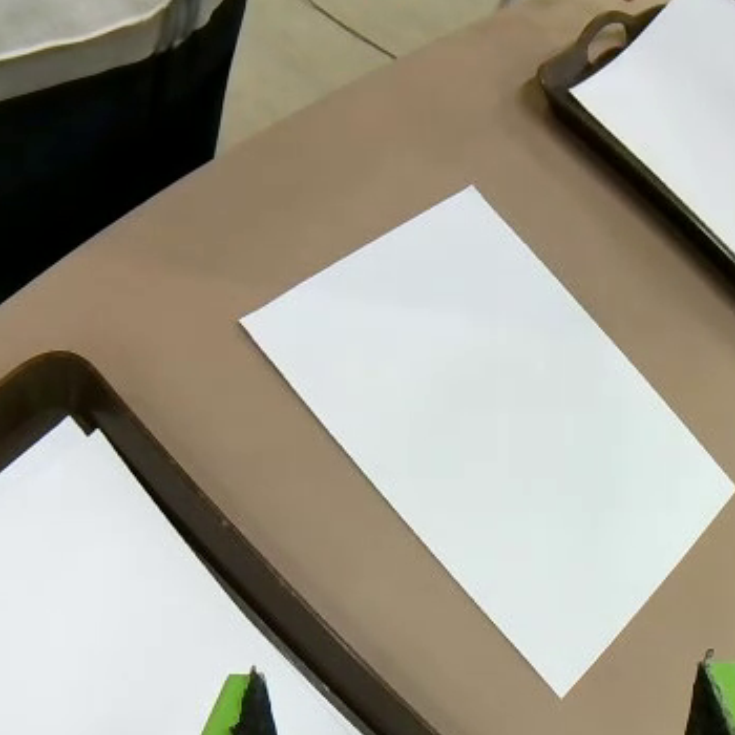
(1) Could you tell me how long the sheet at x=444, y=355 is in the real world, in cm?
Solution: 29.3cm
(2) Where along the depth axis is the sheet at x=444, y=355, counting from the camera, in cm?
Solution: 48.0cm
